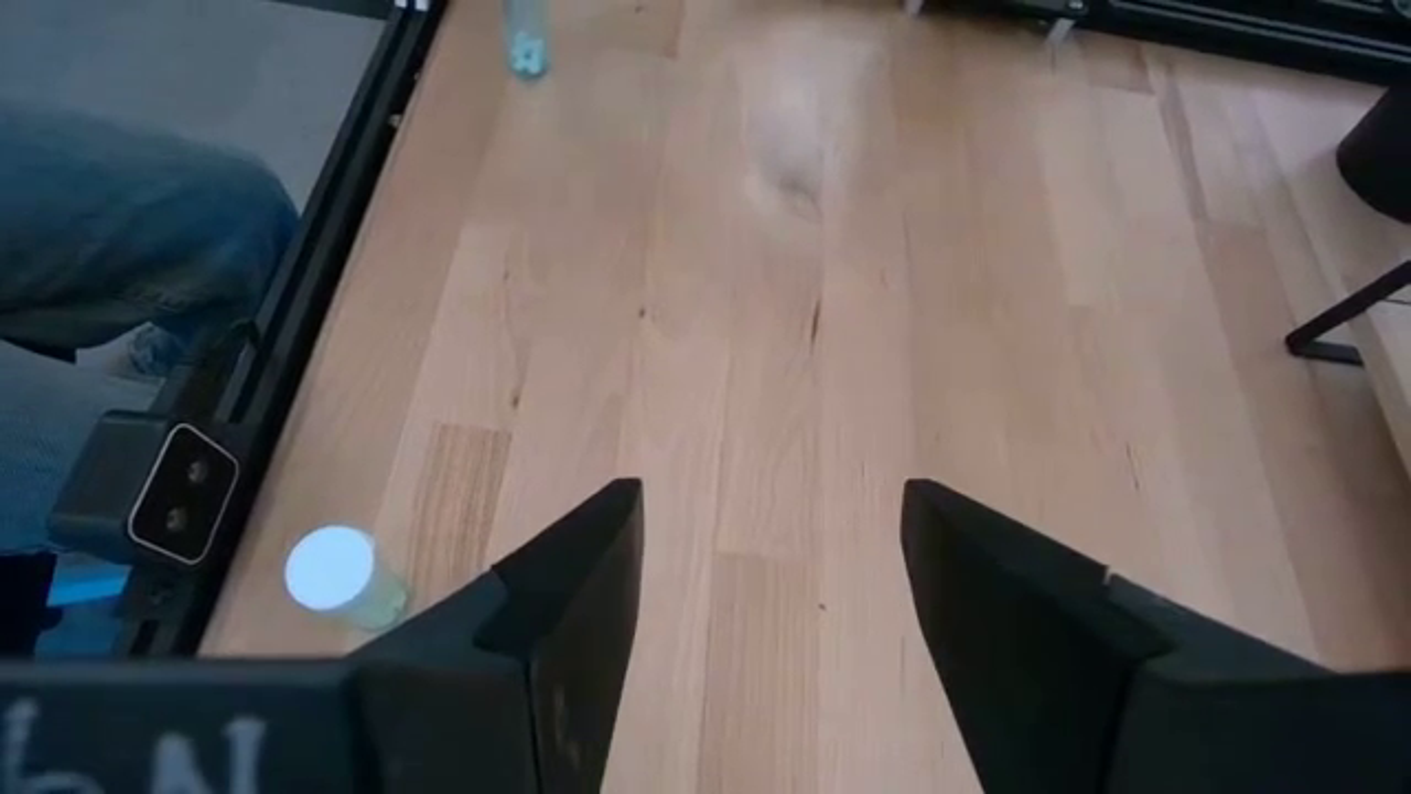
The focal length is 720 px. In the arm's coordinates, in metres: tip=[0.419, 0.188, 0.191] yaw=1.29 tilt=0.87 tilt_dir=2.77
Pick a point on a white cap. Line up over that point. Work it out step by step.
White cap: at (331, 563)
Spot straight below the gripper: (676, 684)
Error right in the image: about -0.117 m
Error up in the image: about 0.026 m
Image right, in the arm's axes = (cos(yaw), sin(yaw)) = (cos(1.29), sin(1.29)) = (0.277, 0.961)
Image up, in the arm's axes = (-sin(yaw), cos(yaw)) = (-0.961, 0.277)
Move = error right * image right + error up * image up = -0.117 * (0.277, 0.961) + 0.026 * (-0.961, 0.277) = (-0.057, -0.105) m
New position = tip + move = (0.419, 0.188) + (-0.057, -0.105) = (0.362, 0.083) m
Length of the move = sqrt((-0.057)^2 + (-0.105)^2) = 0.119 m
Already lined up (within 0.02 m)? 0.119 >= 0.02, so no
